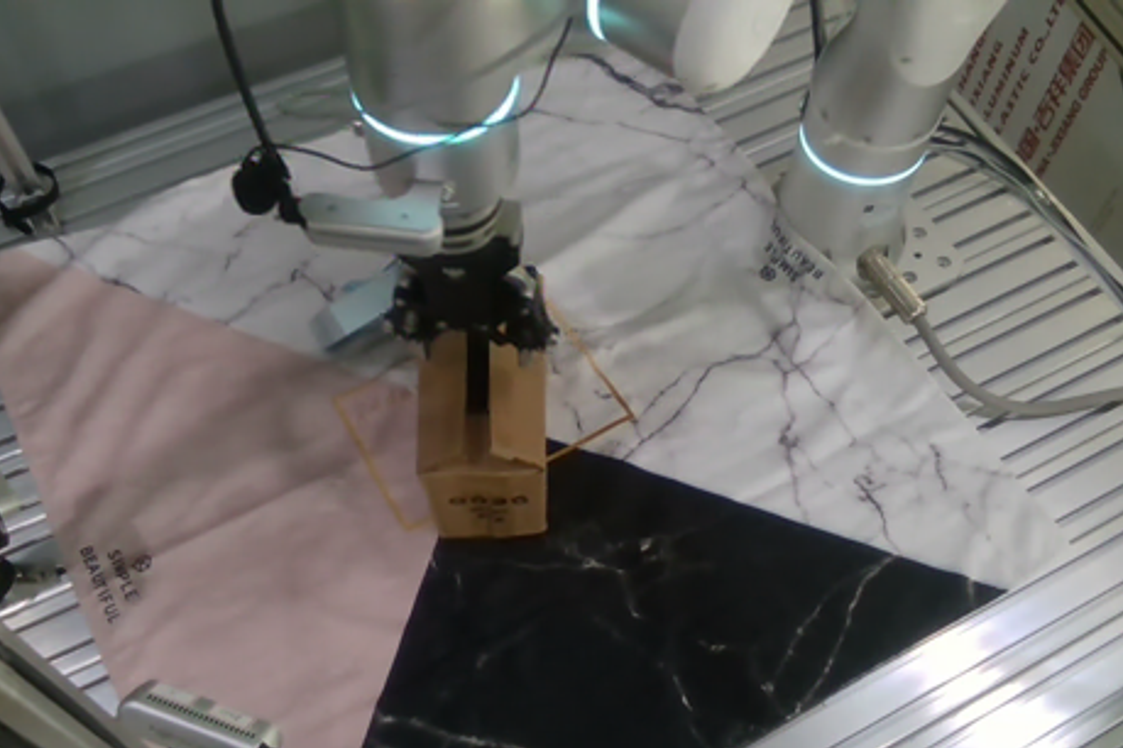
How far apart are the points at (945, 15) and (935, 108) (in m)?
0.133
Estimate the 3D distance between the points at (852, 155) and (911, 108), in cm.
7.4
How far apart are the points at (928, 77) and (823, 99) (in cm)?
10.3
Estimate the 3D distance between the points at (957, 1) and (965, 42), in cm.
6.8
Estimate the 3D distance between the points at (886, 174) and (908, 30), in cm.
18.7
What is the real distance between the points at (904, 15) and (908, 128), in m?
0.144
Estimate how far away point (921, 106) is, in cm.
100.1
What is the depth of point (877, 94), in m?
0.989
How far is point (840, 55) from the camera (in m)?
0.997
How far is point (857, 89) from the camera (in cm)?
99.6
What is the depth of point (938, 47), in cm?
93.2
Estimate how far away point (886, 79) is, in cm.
97.1
